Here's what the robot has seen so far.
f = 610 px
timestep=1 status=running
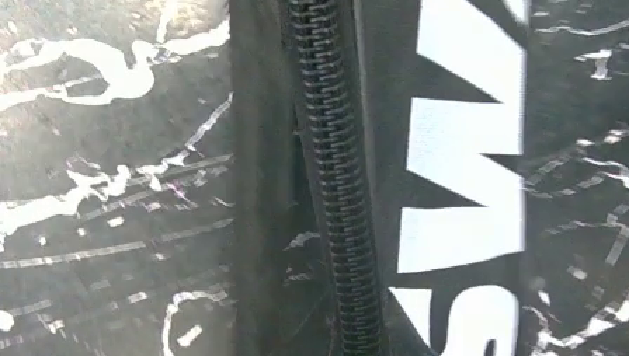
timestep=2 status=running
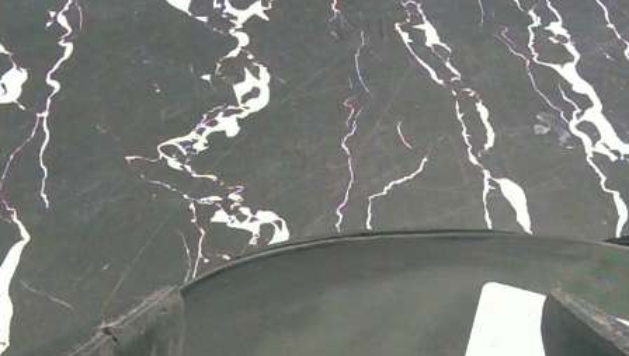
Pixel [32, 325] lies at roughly 22.0 cm from the camera.
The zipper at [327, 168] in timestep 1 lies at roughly 10.2 cm from the camera.
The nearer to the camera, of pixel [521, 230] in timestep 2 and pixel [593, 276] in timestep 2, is pixel [593, 276] in timestep 2.
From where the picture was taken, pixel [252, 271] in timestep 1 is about 22.4 cm away.
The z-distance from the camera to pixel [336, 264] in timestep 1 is 10.5 cm.
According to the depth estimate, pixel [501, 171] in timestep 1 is 21.6 cm from the camera.
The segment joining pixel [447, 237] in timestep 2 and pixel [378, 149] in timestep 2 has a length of 6.1 cm.
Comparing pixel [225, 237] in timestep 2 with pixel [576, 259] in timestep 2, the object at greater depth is pixel [225, 237] in timestep 2.
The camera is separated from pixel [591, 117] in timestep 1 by 21.5 cm.
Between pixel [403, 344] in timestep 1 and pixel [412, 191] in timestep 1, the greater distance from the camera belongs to pixel [412, 191] in timestep 1.
